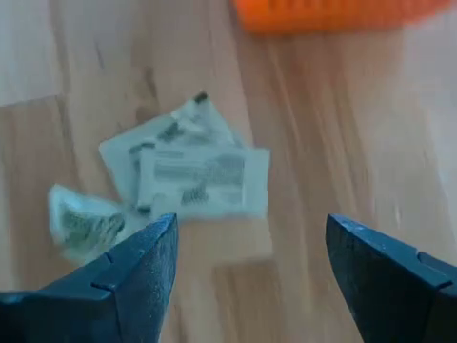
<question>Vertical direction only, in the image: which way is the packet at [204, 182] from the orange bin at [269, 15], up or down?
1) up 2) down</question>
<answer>2)</answer>
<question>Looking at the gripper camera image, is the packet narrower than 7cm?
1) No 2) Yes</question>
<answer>2)</answer>
